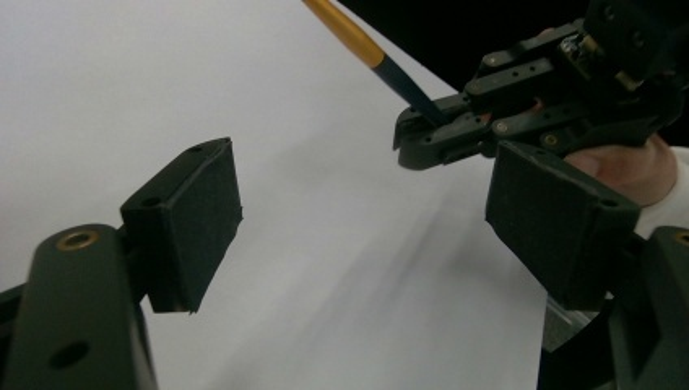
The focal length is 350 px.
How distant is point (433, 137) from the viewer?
16.7 cm

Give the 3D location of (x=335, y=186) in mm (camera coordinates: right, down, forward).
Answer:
(-7, -7, 280)

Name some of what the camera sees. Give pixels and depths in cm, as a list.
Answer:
- stick (358, 41): 11.5 cm

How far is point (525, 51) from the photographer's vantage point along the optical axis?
19.3 cm

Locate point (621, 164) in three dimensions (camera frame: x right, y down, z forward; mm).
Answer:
(136, -15, 172)

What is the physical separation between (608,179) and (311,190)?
182mm

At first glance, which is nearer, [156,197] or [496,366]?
[156,197]

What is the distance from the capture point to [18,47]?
0.234 metres

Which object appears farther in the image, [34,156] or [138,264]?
[34,156]

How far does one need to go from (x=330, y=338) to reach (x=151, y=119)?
7.45 inches

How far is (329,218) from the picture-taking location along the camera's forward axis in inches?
10.08

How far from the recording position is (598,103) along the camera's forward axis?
168 millimetres

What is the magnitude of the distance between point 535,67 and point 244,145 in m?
0.197

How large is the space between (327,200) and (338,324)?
93 mm

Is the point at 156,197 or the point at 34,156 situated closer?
the point at 156,197

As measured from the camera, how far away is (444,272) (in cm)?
27.2

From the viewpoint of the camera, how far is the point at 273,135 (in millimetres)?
286

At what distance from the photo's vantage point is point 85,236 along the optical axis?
0.070 metres
